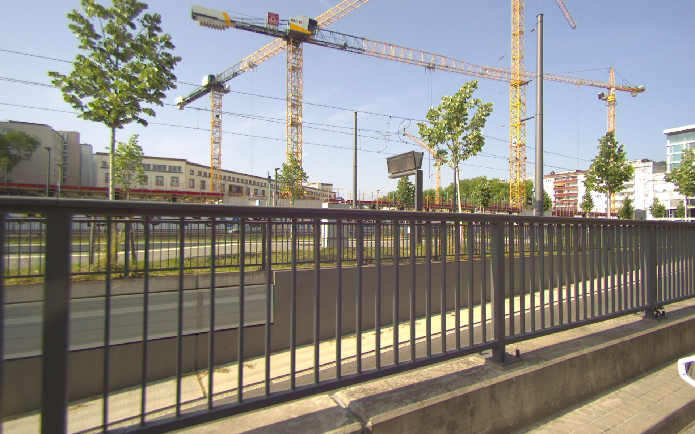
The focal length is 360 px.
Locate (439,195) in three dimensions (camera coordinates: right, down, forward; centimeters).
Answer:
(1497, -381, 5976)

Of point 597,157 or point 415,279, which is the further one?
point 597,157

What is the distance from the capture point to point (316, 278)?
7.94m

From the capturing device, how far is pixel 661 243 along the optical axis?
4.09 meters

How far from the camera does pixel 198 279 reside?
22.1 ft

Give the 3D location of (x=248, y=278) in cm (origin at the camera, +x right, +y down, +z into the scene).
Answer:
(-207, 115, 725)

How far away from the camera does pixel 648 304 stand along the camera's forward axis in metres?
3.78

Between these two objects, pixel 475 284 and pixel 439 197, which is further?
pixel 439 197

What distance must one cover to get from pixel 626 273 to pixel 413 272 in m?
5.82

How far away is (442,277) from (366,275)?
258 centimetres

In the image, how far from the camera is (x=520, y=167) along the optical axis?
74.7m

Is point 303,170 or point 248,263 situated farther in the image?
point 303,170

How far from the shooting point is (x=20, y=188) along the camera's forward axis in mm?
34400

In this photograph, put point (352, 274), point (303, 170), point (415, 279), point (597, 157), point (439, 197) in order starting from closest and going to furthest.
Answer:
point (352, 274)
point (415, 279)
point (597, 157)
point (303, 170)
point (439, 197)

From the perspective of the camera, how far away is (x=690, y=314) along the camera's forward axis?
3.94 metres

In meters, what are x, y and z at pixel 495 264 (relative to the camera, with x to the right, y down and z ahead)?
(1.01, 0.30, 2.49)

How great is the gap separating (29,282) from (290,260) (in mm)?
4954

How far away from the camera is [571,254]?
2.97m

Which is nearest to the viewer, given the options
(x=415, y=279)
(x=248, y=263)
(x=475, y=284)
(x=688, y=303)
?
(x=688, y=303)

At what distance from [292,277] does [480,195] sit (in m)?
31.0

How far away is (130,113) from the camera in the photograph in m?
7.23

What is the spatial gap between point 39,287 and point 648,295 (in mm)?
8260

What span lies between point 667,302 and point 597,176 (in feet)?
52.4
